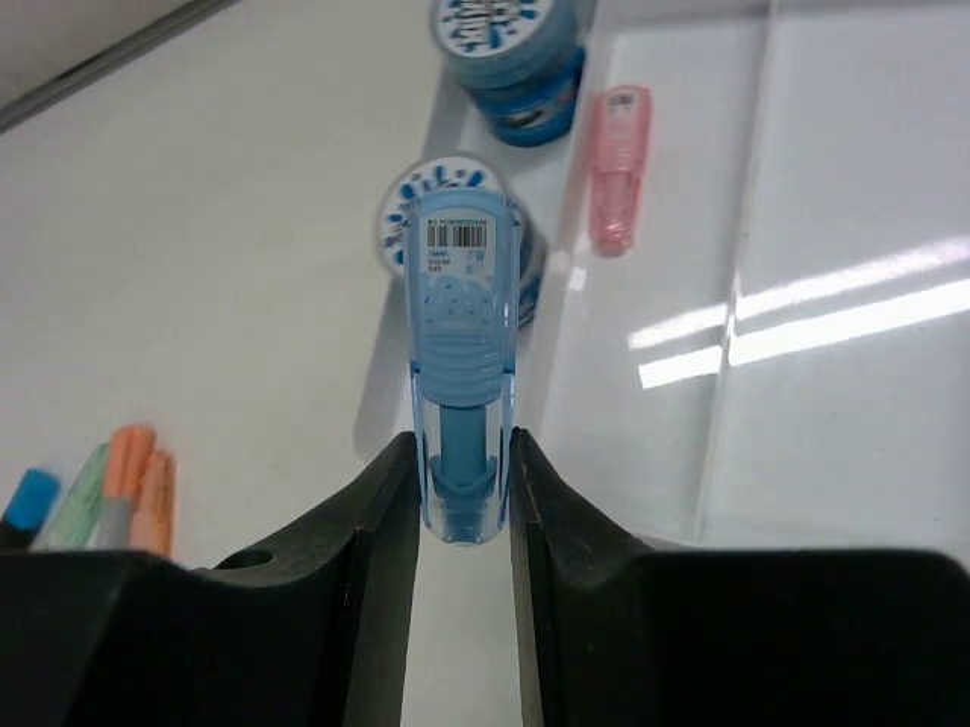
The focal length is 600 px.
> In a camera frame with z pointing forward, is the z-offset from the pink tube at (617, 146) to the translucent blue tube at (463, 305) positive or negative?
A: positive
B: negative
B: negative
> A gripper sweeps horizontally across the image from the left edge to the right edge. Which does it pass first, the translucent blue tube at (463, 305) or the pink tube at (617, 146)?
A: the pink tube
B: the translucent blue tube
B: the translucent blue tube
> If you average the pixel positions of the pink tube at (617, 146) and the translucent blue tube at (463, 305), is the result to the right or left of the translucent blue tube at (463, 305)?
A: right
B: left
A: right
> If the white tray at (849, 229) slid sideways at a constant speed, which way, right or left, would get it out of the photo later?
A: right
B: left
B: left
